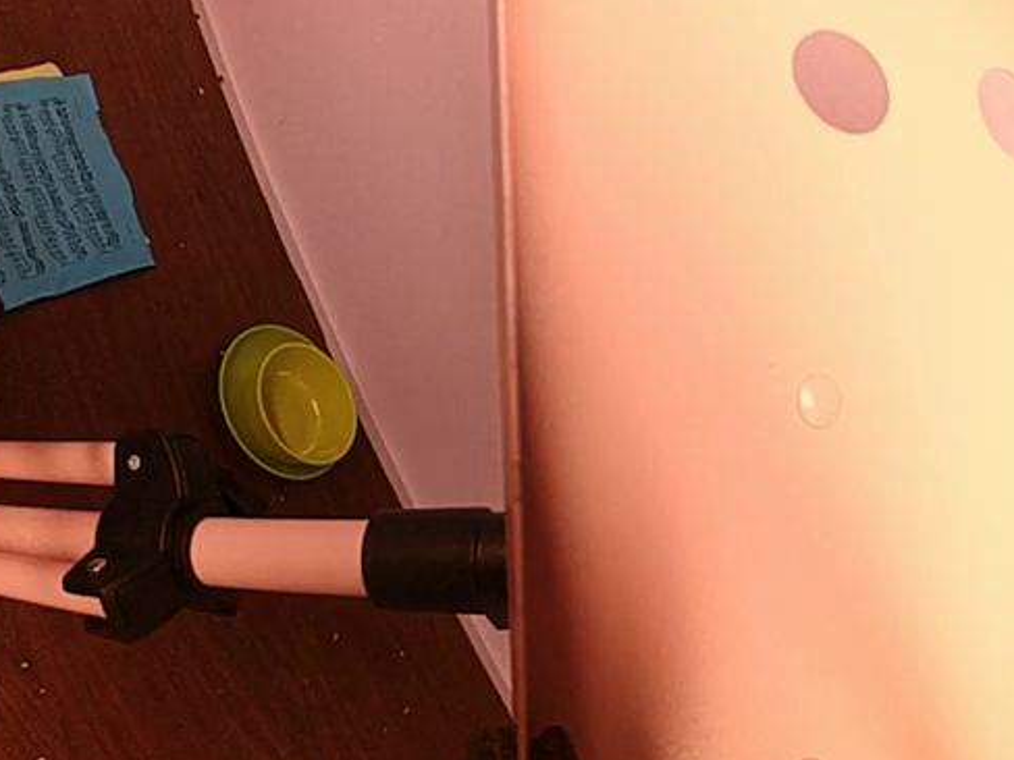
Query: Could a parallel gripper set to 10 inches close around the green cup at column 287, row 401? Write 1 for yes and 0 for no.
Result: 1
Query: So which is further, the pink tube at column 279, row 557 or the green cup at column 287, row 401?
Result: The green cup is farther.
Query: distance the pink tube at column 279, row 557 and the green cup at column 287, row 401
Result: Somewhere around 508 millimetres.
